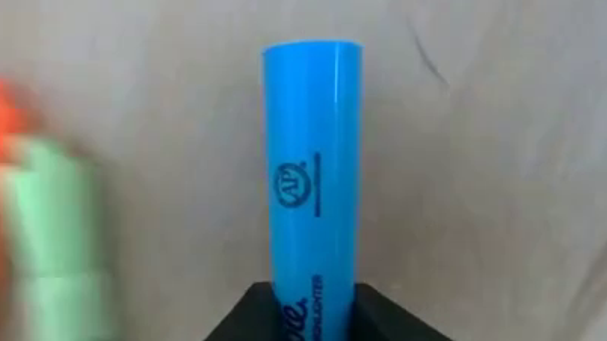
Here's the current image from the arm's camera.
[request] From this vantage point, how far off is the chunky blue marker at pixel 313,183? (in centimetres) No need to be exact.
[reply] About 9 centimetres.
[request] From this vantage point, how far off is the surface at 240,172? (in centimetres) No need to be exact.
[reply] About 12 centimetres.
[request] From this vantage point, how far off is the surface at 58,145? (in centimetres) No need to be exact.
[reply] About 12 centimetres.
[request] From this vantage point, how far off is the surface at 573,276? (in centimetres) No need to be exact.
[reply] About 12 centimetres.
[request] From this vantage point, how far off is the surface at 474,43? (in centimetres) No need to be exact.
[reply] About 12 centimetres.
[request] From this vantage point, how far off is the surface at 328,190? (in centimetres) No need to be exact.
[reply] About 9 centimetres.
